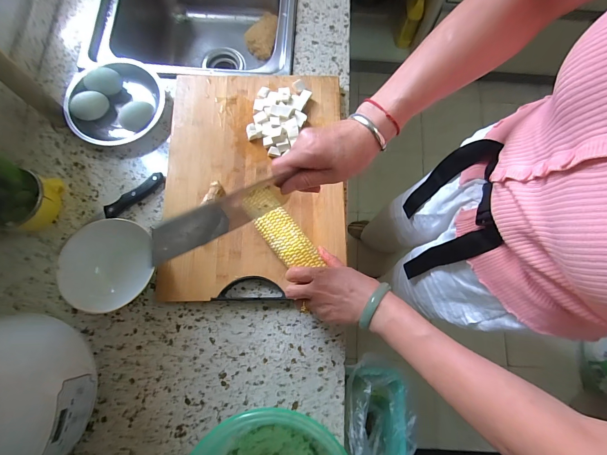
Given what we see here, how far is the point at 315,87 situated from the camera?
0.549m

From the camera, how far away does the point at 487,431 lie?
286 millimetres

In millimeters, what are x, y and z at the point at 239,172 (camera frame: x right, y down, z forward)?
(-107, -91, 511)

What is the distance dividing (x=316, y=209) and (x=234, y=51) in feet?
2.025

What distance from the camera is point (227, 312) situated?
48.3 centimetres

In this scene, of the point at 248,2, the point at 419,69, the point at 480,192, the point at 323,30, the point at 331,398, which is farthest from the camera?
the point at 248,2

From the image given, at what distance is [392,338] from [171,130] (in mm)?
478

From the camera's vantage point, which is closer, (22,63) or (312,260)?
(312,260)

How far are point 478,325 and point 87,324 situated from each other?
0.592 metres

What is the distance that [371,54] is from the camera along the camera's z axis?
1.412 metres

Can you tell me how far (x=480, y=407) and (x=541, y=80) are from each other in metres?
1.670

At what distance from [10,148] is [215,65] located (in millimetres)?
512

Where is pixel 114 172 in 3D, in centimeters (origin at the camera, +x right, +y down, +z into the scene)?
(-32.7, -9.5, 53.2)

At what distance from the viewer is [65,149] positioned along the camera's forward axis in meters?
0.536

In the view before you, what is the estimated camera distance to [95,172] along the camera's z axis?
0.529 metres

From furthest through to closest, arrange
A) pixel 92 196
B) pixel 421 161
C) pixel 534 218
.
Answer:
pixel 421 161
pixel 92 196
pixel 534 218

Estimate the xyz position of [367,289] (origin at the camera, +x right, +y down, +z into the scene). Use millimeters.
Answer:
(80, 78, 387)

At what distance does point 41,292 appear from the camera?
0.480m

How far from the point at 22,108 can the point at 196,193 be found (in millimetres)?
355

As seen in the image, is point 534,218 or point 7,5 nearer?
point 534,218

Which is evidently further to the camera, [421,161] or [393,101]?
[421,161]

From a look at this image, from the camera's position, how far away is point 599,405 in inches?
47.29

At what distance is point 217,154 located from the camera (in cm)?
51.9
